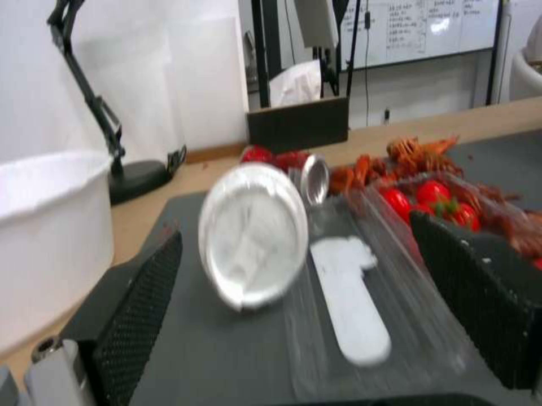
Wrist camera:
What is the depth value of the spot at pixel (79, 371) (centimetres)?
6.7 cm
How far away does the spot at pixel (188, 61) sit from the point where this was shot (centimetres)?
61.3 cm
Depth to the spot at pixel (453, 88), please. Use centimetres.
280.6 cm
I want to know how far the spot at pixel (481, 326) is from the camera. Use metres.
0.078 m
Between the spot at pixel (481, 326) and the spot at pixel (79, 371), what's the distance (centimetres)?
10.8 cm
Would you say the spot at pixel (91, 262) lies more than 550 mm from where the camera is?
No
